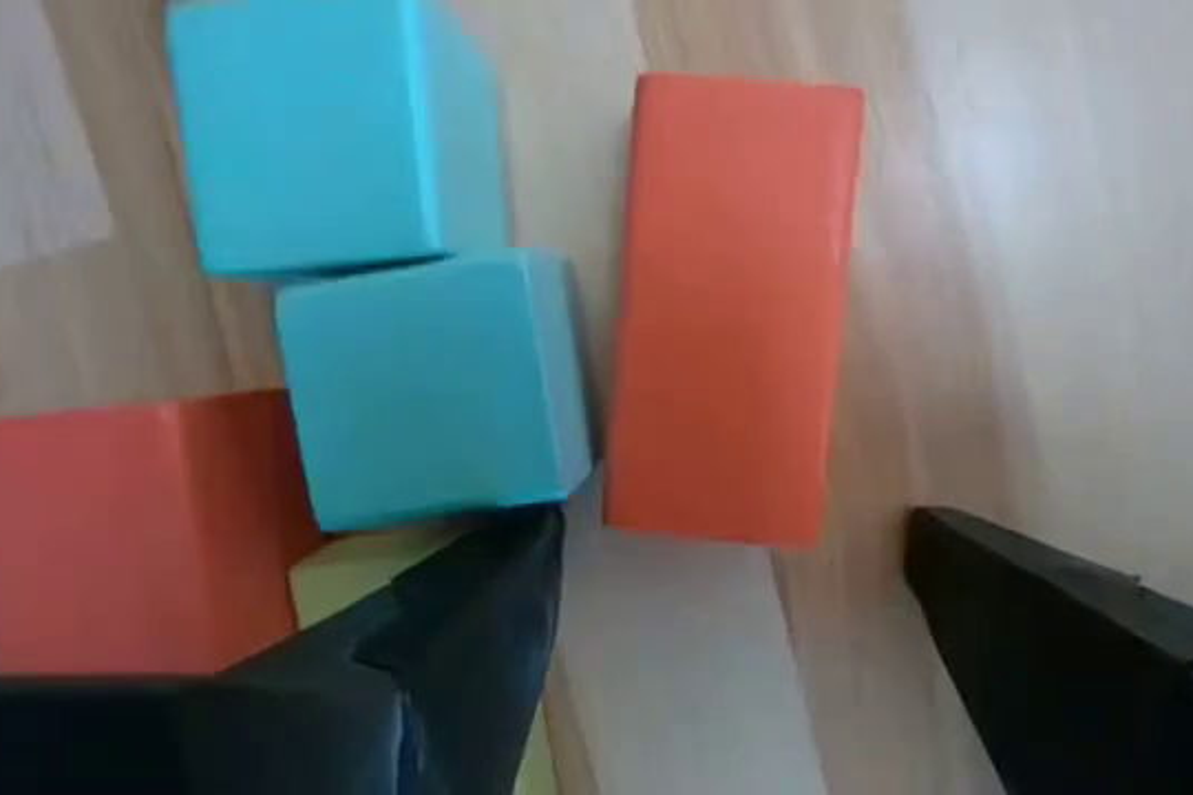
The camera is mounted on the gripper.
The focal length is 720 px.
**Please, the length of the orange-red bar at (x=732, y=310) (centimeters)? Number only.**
5.4

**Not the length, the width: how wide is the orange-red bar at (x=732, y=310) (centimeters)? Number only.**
2.6

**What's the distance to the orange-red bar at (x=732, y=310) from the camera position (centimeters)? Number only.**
8.5

